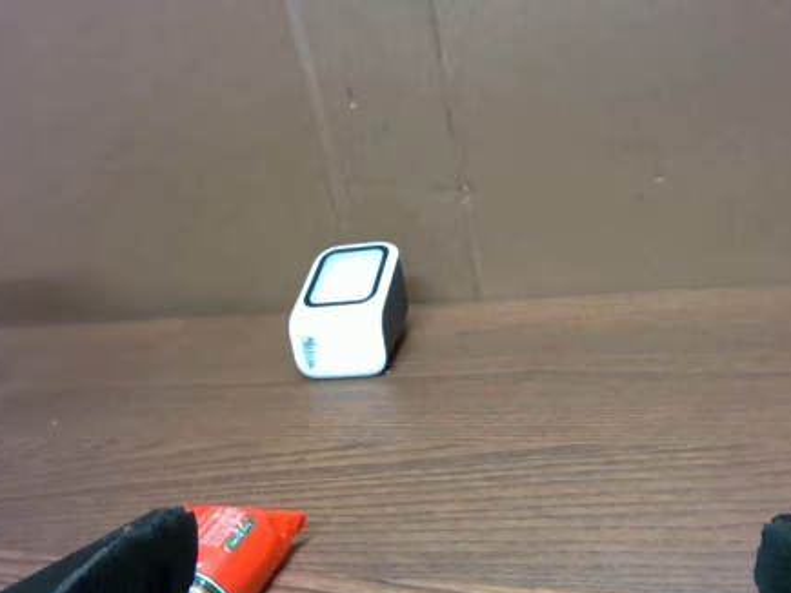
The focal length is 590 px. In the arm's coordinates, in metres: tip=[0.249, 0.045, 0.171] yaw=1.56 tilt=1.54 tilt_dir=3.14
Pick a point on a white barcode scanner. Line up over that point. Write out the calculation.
White barcode scanner: at (348, 317)
Going straight down, the gripper lands: below the picture
Offset right in the picture ~ -0.137 m
Offset up in the picture ~ 0.396 m
Picture right, in the arm's axes = (cos(yaw), sin(yaw)) = (cos(1.56), sin(1.56)) = (0.011, 1.000)
Picture up, in the arm's axes = (-sin(yaw), cos(yaw)) = (-1.000, 0.011)
Move = offset right * picture right + offset up * picture up = -0.137 * (0.011, 1.000) + 0.396 * (-1.000, 0.011) = (-0.398, -0.133) m
Goal = tip + move = (0.249, 0.045) + (-0.398, -0.133) = (-0.149, -0.088) m
Distance to move = sqrt((-0.398)**2 + (-0.133)**2) = 0.420 m
Lined up before the move (within 0.02 m)? 0.420 >= 0.02, so no
